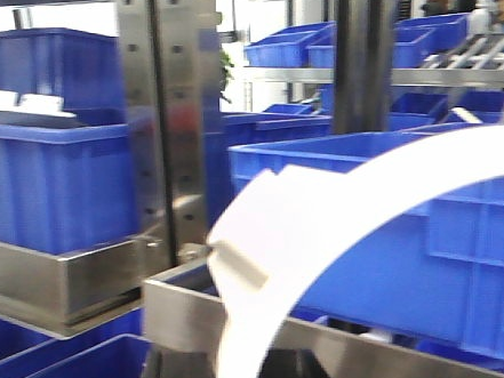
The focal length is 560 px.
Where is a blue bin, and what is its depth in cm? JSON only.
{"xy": [49, 190], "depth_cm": 67.7}
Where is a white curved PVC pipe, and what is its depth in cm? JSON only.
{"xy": [295, 218], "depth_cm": 10.2}
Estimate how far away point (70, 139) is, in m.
0.670
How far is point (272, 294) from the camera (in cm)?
9.1
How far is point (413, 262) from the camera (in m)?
0.520
